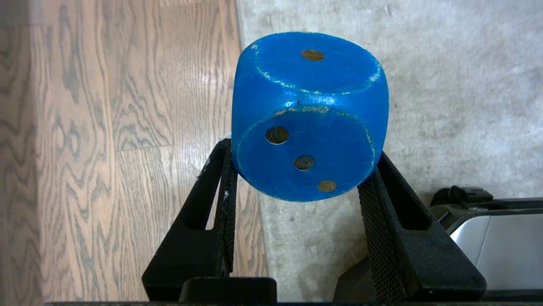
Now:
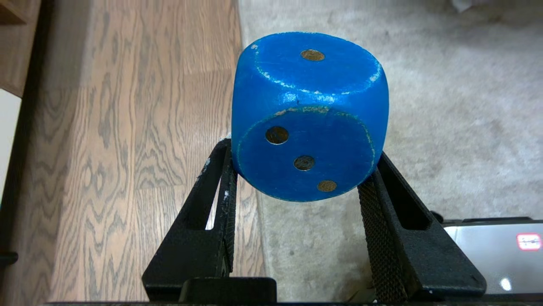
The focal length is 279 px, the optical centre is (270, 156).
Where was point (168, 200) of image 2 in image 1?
[154, 163]
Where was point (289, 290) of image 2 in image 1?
[288, 256]
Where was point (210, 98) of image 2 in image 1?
[194, 39]
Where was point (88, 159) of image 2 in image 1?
[56, 117]
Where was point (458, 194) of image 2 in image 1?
[479, 156]
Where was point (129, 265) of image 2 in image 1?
[119, 232]
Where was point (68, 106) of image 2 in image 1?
[21, 50]
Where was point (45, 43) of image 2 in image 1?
out of view
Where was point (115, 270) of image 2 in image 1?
[105, 237]
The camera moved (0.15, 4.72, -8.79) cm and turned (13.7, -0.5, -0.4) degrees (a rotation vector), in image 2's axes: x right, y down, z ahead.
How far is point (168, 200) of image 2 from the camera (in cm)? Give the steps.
Same point in image 1: (154, 163)
Lens distortion: small
Without the rotation = (154, 163) rotated by (-13.7, 0.5, 0.4) degrees = (153, 230)
Shift in y = 230 - 200 = 30 px
Pixels from centre = 230 - 156 = 74 px
Depth = (focal length * move down - pixels from centre * move ahead) / shift = (279 * 4.72 - 74 * (-8.79)) / 30 = (1316.88 - (-650.46)) / 30 = 1967.34 / 30 = 65.6 cm
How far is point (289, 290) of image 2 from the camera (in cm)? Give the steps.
Same point in image 1: (288, 256)
Lens distortion: small
Without the rotation = (288, 256) rotated by (-13.7, 0.5, 0.4) degrees = (292, 340)
Shift in y = 340 - 290 = 50 px
Pixels from centre = 340 - 156 = 184 px
Depth = (focal length * move down - pixels from centre * move ahead) / shift = (279 * 4.72 - 184 * (-8.79)) / 50 = (1316.88 - (-1617.36)) / 50 = 2934.24 / 50 = 58.7 cm
